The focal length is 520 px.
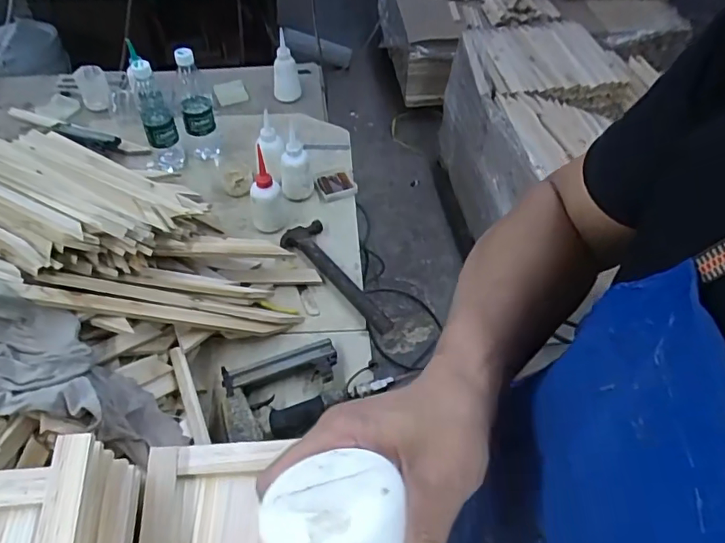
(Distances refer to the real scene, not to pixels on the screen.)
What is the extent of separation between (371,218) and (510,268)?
169.6 centimetres

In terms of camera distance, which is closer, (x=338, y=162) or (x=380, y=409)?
(x=380, y=409)

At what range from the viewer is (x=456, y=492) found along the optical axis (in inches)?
9.57

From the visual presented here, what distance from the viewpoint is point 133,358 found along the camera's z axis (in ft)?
2.455

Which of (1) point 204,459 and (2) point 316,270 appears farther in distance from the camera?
(2) point 316,270

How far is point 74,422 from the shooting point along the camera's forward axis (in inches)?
24.08

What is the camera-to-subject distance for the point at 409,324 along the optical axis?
164.0 centimetres

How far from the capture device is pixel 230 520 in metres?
0.485

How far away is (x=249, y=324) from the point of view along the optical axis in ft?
2.605

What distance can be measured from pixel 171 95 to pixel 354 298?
0.601 metres

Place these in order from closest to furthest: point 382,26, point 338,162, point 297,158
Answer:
point 297,158, point 338,162, point 382,26

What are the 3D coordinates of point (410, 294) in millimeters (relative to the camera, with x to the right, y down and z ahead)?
(156, 76, 1710)

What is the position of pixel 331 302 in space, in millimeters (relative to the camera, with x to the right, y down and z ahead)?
(-53, 52, 874)

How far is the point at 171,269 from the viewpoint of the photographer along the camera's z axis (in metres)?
0.832

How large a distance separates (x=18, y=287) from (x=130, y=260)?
0.153 meters

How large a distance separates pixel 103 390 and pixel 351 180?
1.989 feet

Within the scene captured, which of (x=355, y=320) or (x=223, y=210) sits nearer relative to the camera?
(x=355, y=320)

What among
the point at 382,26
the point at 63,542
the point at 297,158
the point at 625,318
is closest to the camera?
the point at 625,318

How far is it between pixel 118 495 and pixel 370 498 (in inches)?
12.89

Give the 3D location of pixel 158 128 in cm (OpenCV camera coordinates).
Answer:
(-40.5, -28.3, 100.6)

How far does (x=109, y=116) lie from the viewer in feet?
3.947

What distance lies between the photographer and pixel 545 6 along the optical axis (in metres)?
2.001

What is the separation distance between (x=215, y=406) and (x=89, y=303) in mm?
226
